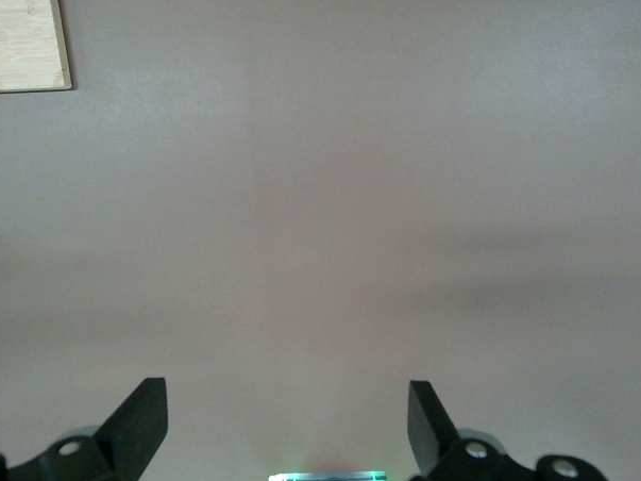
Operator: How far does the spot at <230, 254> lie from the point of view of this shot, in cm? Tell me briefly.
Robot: Depth: 58.7 cm.
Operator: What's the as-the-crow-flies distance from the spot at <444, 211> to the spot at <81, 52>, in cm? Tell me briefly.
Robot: It's about 52.5 cm.
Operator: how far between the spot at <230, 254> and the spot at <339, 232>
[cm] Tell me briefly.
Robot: About 15.9 cm, straight-line.
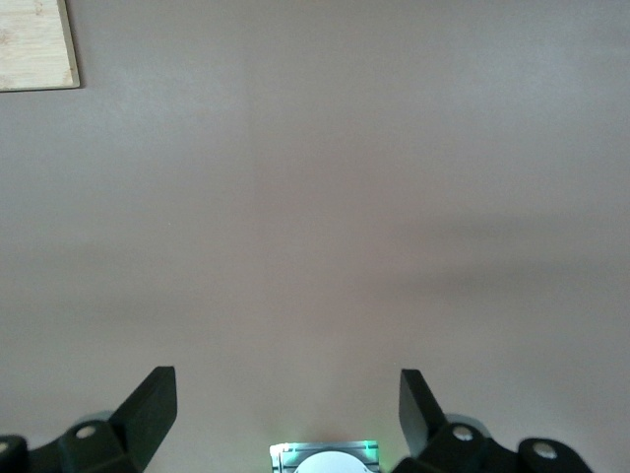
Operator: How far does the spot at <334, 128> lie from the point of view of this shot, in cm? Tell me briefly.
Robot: Depth: 54.1 cm.
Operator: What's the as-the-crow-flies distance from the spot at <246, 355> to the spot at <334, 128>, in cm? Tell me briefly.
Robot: It's about 38.8 cm.
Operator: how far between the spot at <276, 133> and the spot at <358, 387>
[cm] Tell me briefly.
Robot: About 43.6 cm, straight-line.
